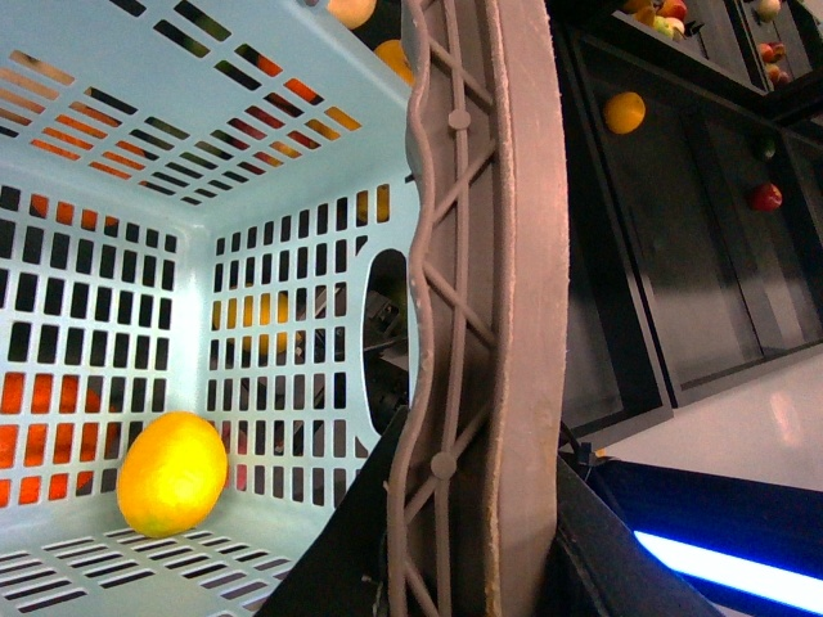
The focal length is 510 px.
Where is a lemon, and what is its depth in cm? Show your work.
Pixel: (175, 465)
Edge pixels: (127, 453), (217, 498)
Span in pixels = √((217 − 127)² + (498 − 453)²) = 101 px
True span ≈ 5.7 cm
Distance from the camera = focal length × true span / span in pixels = 510 × 5.7 / 101 = 28.8 cm
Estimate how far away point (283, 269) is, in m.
0.342
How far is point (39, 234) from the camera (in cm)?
29.3
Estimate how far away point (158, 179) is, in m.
0.310
